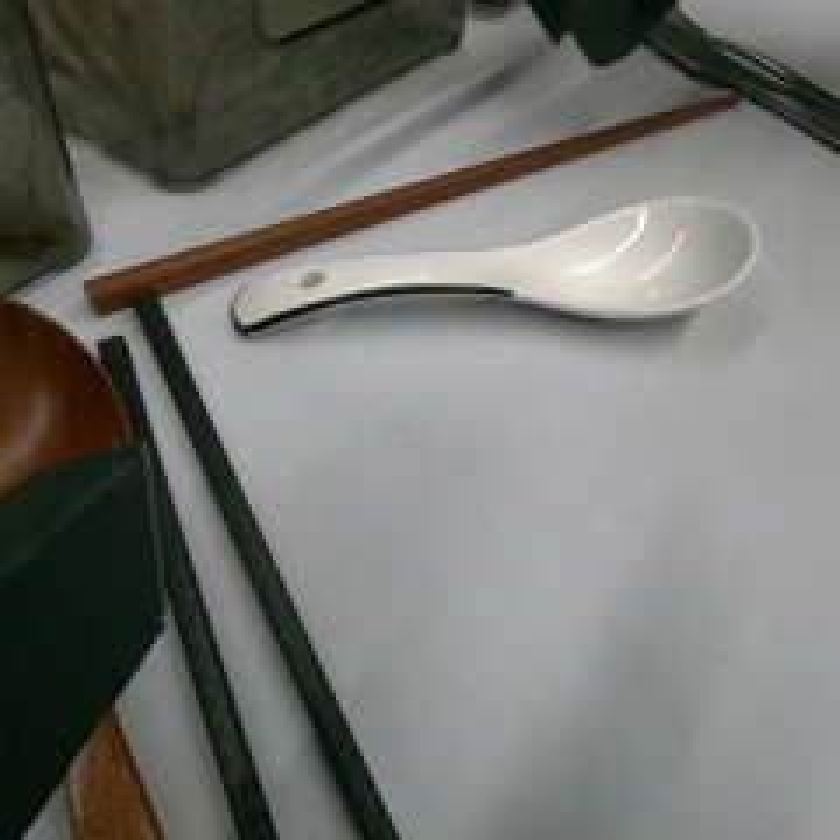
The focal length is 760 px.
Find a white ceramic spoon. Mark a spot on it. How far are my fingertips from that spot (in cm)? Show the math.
Where the fingertips would meet: at (526, 470), depth ~ 11.4 cm
White ceramic spoon: at (656, 257), depth ~ 20.7 cm
Ahead = object depth - fingertip depth = 20.7 - 11.4 = 9.3 cm
Right of the fingertips ~ 4.3 cm
Down from the fingertips ~ -5.2 cm
Total distance = sqrt(ahead**2 + right**2 + down**2) = sqrt(9.3**2 + 4.3**2 + (-5.2)**2) = 11.5 cm
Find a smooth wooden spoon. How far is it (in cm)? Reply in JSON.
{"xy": [1, 407], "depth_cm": 14.7}
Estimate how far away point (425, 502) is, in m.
0.161
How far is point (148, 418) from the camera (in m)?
0.166
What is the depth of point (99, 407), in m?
0.152
